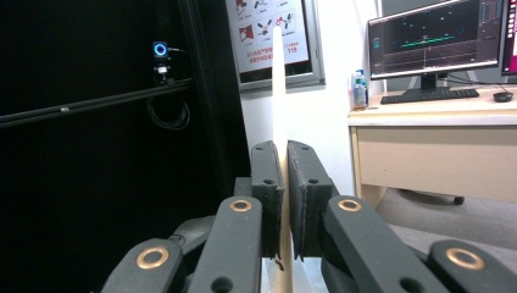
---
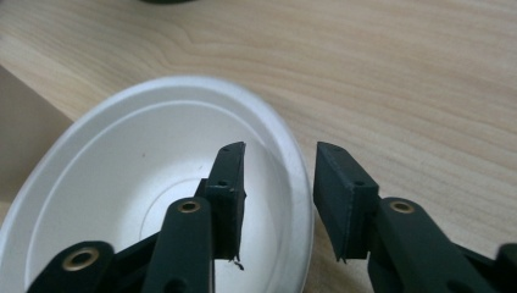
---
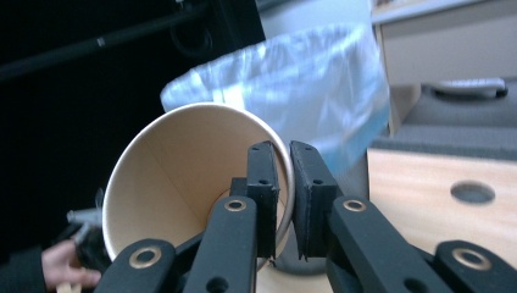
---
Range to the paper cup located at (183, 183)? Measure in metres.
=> The camera is 0.17 m from the paper cup located at (183, 183).
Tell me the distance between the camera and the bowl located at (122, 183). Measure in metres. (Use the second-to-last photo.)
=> Roughly 0.15 m.
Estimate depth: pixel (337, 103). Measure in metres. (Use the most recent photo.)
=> The camera is 0.22 m from pixel (337, 103).
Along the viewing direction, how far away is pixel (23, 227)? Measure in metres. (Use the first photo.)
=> It's about 1.08 m away.
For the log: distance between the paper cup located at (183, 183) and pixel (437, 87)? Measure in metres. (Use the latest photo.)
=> Best guess: 2.09 m.
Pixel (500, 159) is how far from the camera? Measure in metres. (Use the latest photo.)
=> The depth is 1.17 m.
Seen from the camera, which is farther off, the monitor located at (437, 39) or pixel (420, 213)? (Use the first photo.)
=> That's pixel (420, 213).
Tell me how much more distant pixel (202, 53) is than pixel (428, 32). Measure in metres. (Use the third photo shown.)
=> Looks like 0.41 m.
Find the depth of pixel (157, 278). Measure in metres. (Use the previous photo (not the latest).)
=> Somewhere near 0.05 m.
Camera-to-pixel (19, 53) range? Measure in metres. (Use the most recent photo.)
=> I'd say 1.07 m.
